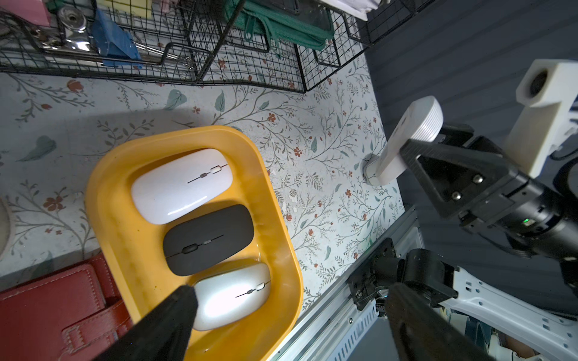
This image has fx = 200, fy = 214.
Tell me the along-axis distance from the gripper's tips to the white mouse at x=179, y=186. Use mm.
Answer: ~134 mm.
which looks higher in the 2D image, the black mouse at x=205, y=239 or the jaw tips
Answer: The black mouse at x=205, y=239.
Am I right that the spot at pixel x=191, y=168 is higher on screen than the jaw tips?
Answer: Yes.
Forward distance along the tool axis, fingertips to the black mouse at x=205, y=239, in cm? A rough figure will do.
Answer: ~12 cm.
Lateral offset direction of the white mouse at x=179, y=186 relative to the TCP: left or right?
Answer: Left.
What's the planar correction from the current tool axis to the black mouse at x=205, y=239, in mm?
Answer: 94 mm left; 74 mm down.
